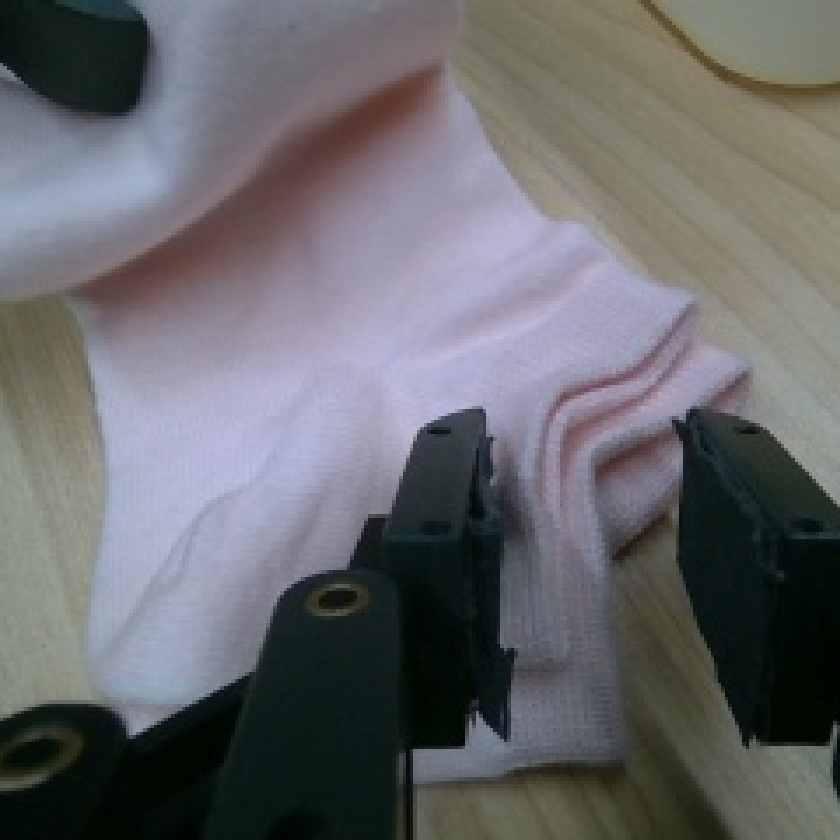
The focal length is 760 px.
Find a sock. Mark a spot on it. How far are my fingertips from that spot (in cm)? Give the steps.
Where the fingertips would meet: pixel (580, 464), depth ≈ 11.2 cm
Sock: pixel (323, 281), depth ≈ 12.0 cm
Forward = object depth − fingertip depth = 12.0 − 11.2 = 0.8 cm
Right of the fingertips ≈ -4.0 cm
Down from the fingertips ≈ -2.8 cm
Total distance = √(forward² + right² + down²) = √(0.8² + (-4.0)² + (-2.8)²) = 4.9 cm
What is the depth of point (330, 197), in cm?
12.2
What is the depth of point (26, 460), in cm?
12.8
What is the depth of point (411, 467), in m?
0.081
